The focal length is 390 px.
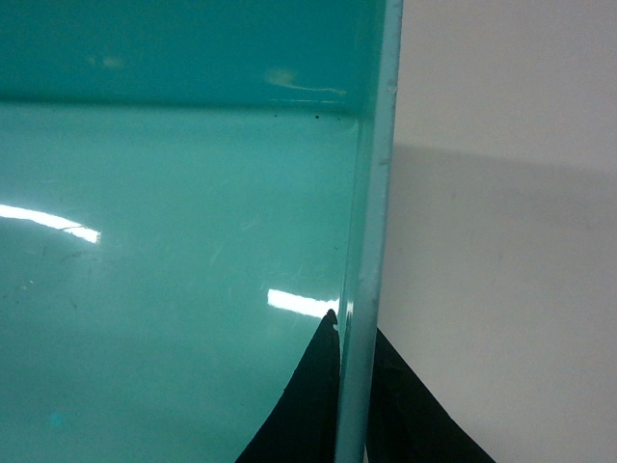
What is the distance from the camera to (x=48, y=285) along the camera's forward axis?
0.18m

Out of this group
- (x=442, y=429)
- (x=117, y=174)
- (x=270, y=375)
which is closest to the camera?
(x=442, y=429)

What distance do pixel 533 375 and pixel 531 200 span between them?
8.1cm

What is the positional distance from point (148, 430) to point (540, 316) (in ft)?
0.58

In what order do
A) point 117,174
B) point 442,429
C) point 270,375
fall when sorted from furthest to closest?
1. point 117,174
2. point 270,375
3. point 442,429

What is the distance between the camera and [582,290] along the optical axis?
6.77 inches

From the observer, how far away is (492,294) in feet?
0.57

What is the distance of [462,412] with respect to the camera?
0.534 feet

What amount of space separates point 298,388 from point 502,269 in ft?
0.46

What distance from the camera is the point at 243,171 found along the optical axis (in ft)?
0.60

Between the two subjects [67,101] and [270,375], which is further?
[67,101]

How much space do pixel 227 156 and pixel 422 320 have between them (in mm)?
120

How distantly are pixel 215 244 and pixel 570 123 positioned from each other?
0.19 metres

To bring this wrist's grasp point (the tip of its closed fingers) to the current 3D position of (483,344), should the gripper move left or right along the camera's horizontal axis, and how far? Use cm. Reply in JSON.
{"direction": "right", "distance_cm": 6.5}

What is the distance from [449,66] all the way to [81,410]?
0.807ft

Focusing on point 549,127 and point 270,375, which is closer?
point 270,375

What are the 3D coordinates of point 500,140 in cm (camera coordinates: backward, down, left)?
(-19.5, -5.1, -9.5)

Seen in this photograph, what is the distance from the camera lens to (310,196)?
6.92 inches

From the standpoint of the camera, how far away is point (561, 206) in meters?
0.18

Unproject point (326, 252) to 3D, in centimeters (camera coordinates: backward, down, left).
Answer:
(-16.7, 0.6, -0.5)

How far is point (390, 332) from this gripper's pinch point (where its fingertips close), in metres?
0.08

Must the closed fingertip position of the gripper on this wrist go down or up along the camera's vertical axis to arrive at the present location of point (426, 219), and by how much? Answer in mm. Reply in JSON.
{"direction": "up", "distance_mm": 33}

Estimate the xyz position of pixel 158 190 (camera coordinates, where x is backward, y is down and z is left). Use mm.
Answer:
(-186, -24, 75)

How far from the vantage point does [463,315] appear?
0.17 meters

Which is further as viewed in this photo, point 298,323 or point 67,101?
point 67,101

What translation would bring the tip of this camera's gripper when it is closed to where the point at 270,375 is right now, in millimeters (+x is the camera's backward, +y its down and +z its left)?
(-57, 33, 27)

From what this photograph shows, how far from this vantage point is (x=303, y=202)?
0.576ft
